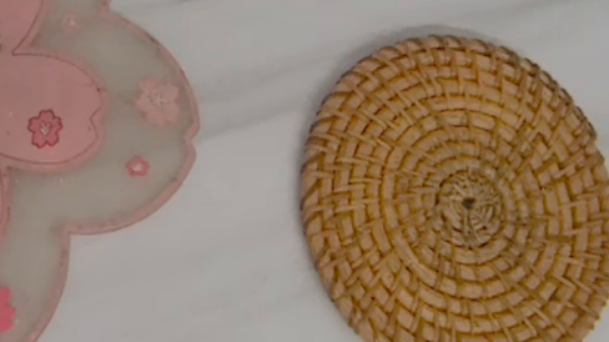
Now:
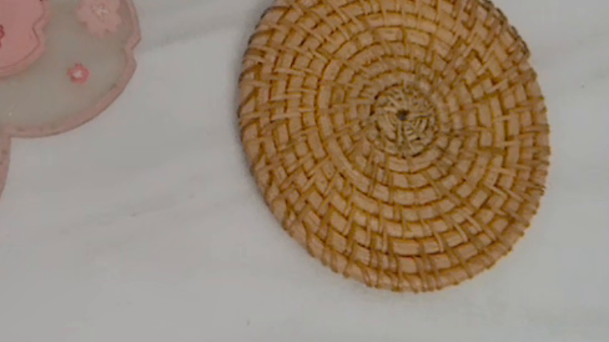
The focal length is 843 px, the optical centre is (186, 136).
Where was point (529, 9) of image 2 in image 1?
[593, 87]
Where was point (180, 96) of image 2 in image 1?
[241, 187]
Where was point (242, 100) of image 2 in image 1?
[305, 192]
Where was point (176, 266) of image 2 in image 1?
out of view
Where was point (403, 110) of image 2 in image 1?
[469, 198]
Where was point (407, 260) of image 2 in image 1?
out of view
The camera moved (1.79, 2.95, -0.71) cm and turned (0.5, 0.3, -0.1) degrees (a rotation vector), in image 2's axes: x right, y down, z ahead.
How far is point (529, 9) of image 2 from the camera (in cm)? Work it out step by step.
Same point in image 1: (593, 87)
Lens distortion: small, but non-square pixels can throw off triangulation
Estimated depth ~ 30.3 cm
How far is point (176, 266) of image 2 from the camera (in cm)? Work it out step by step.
Same point in image 1: out of view, so can't triangulate
Estimated depth ~ 25.8 cm
